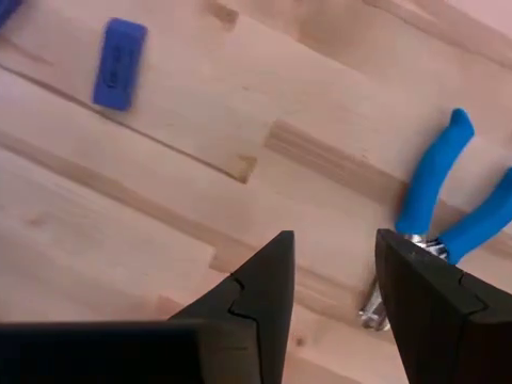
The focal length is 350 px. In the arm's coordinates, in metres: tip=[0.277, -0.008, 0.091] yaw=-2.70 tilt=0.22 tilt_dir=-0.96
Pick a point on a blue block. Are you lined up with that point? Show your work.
Blue block: at (126, 33)
Where the gripper would land: (332, 196)
Offset right in the picture ≈ -0.116 m
Offset up in the picture ≈ 0.094 m
Picture right, in the arm's axes = (cos(yaw), sin(yaw)) = (cos(-2.70), sin(-2.70)) = (-0.904, -0.427)
Picture up, in the arm's axes = (-sin(yaw), cos(yaw)) = (0.427, -0.904)
Move = offset right · picture right + offset up · picture up = -0.116 · (-0.904, -0.427) + 0.094 · (0.427, -0.904) = (0.145, -0.035) m
New position = tip + move = (0.277, -0.008) + (0.145, -0.035) = (0.422, -0.043) m
Distance to move = √(0.145² + (-0.035)²) = 0.149 m
Lined up (within 0.02 m)? 0.149 ≥ 0.02, so no
